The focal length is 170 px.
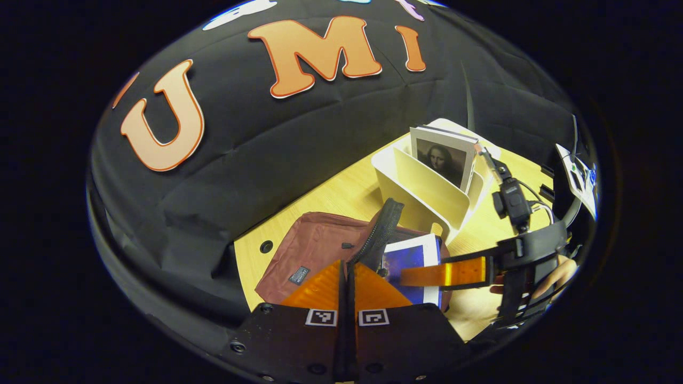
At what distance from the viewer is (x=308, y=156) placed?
52.6 cm

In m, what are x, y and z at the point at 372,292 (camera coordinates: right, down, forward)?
(0.019, 0.067, 0.087)

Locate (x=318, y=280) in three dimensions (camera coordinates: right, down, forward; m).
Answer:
(-0.016, 0.068, 0.104)

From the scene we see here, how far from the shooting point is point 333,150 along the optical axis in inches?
22.46

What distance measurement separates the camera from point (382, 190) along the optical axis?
43.8cm

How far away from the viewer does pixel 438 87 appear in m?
0.63

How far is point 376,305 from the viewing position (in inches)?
2.83

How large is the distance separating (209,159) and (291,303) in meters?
0.44

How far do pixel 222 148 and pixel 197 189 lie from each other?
0.15 meters

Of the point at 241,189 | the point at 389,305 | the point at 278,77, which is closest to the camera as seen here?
the point at 389,305

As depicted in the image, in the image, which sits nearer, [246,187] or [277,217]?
[246,187]

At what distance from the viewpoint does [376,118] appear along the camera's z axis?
1.919 ft

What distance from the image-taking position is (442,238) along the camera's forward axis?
0.30 meters

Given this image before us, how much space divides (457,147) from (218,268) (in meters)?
0.81

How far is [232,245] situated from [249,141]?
0.46m

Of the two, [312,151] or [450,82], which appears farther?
[450,82]

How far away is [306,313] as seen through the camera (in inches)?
2.38

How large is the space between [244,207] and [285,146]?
258 mm

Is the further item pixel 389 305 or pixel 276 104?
pixel 276 104

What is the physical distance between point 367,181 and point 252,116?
0.45m

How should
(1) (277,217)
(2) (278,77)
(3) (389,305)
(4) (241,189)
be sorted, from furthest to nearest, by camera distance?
1. (1) (277,217)
2. (4) (241,189)
3. (2) (278,77)
4. (3) (389,305)

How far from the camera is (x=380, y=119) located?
1.962 feet

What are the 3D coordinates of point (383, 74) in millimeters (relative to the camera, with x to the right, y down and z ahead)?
(153, -488, 450)
